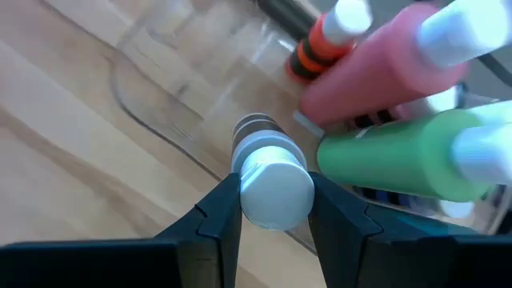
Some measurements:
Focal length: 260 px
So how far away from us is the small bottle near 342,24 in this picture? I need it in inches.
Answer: Roughly 6.7 inches
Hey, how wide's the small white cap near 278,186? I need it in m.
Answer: Roughly 0.026 metres
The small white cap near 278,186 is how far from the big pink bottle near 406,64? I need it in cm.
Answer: Roughly 9.8 centimetres
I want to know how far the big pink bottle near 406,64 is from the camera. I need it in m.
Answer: Roughly 0.132 metres
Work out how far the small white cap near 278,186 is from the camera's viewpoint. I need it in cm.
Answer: Roughly 9.1 centimetres
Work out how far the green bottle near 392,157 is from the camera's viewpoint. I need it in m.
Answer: Roughly 0.154 metres
